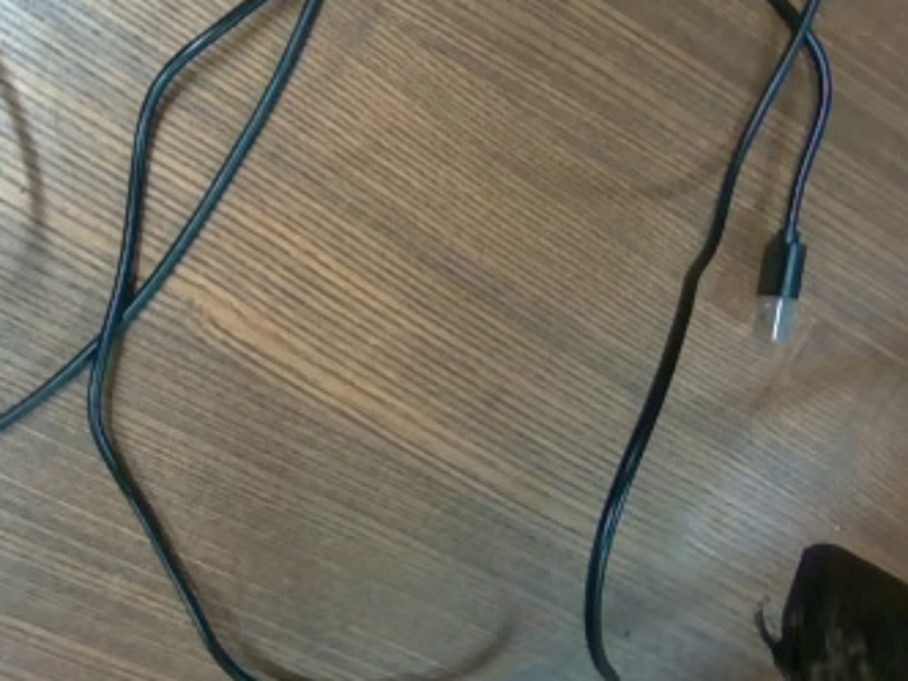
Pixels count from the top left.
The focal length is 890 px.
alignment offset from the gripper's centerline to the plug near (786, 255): right 11.9 cm and down 3.7 cm
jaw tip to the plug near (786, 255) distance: 20.5 cm
